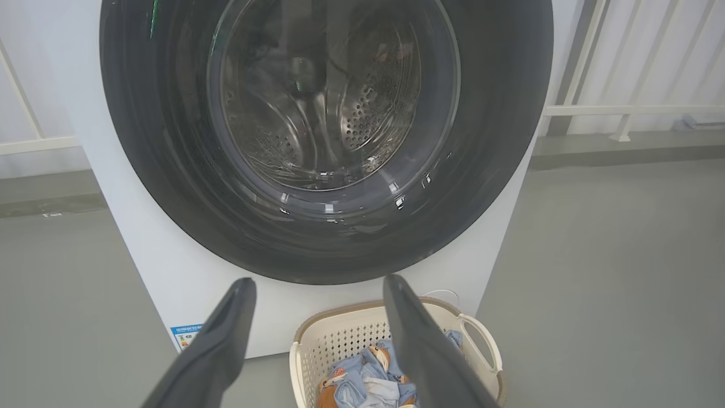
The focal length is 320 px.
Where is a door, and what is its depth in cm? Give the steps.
Position in the image: (172, 164)
Opposite edges: (121, 142), (528, 142)
Size in the image = 528 - 121 = 407 px
Actual size: about 46.0 cm
Depth = focal length * actual size / size in the image = 320 * 46.0 / 407 = 36.2 cm
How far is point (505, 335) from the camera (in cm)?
64.3
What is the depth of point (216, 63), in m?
0.34
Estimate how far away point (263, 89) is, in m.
0.39
